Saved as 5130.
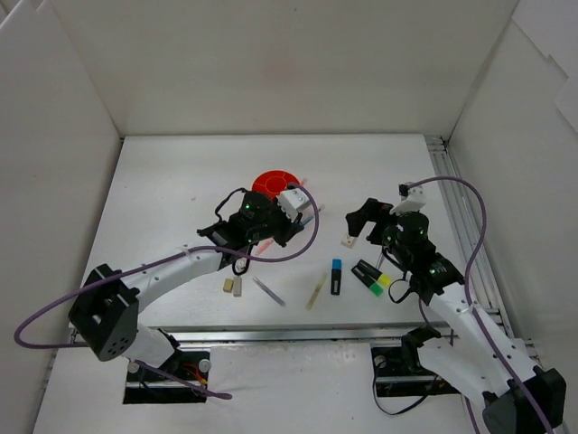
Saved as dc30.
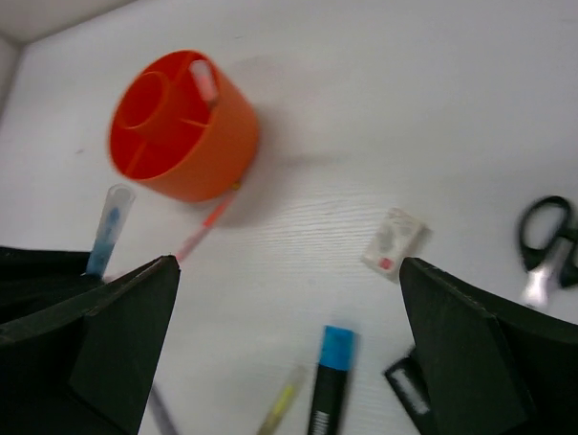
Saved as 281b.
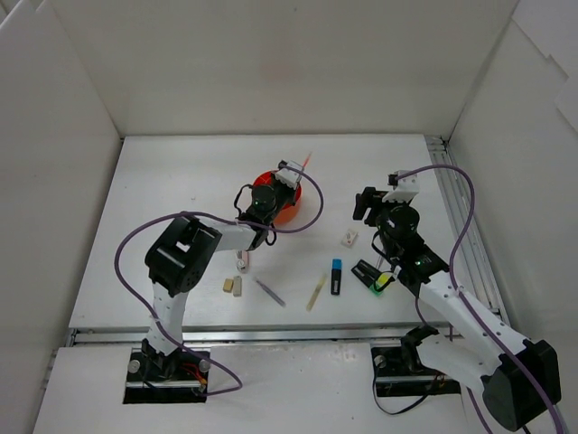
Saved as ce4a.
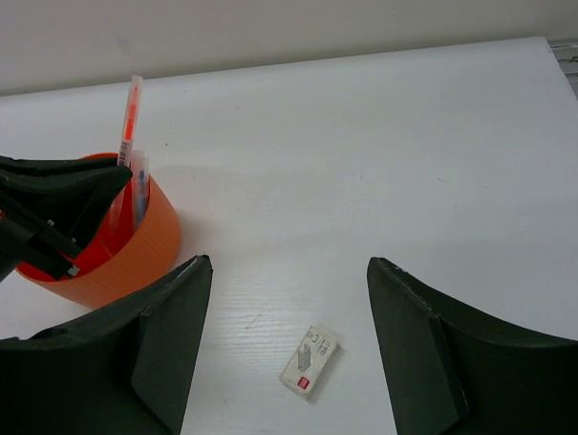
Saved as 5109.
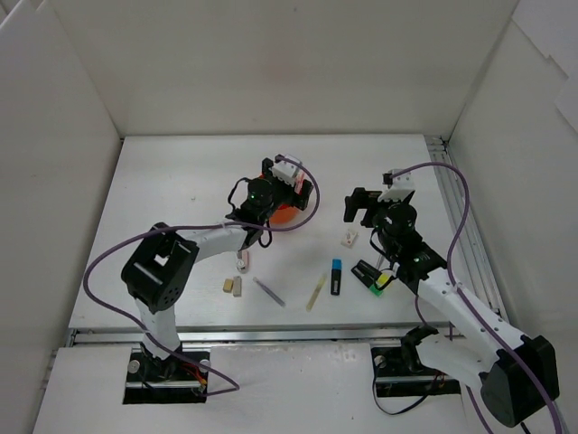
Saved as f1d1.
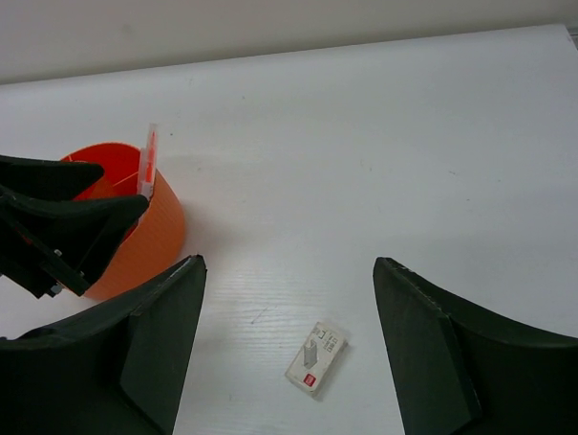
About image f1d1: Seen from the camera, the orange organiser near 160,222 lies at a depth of 36 cm.
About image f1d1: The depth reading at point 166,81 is 58 cm.
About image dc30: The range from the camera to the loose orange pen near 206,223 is 43 cm.
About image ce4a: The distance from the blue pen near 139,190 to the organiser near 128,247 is 6 cm.
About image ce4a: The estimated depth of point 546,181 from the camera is 40 cm.
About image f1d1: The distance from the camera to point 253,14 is 53 cm.
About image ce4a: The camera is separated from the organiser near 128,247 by 33 cm.
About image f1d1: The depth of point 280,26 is 54 cm.
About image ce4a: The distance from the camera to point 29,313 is 42 cm.
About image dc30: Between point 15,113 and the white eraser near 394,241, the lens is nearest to the white eraser near 394,241.
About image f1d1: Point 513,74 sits 47 cm from the camera.
